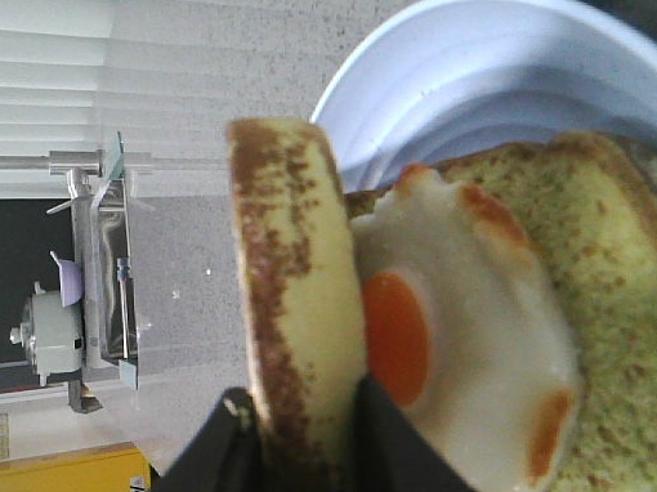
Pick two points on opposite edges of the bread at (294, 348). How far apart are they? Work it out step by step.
Physical span: about 1.9 cm
Edges: (248, 353), (363, 342)
Span in the image = sqrt((363 - 248)^2 + (353 - 342)^2) = 116 px
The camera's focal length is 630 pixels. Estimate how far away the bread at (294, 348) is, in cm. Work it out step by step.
Distance = focal length * physical span / span in the image = 630 * 1.9 / 116 = 10.3 cm
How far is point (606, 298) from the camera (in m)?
0.125
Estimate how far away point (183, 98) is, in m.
0.557
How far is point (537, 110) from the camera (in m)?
0.174
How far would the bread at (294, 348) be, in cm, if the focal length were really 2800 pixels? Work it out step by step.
Distance = focal length * physical span / span in the image = 2800 * 1.9 / 116 = 45.9 cm
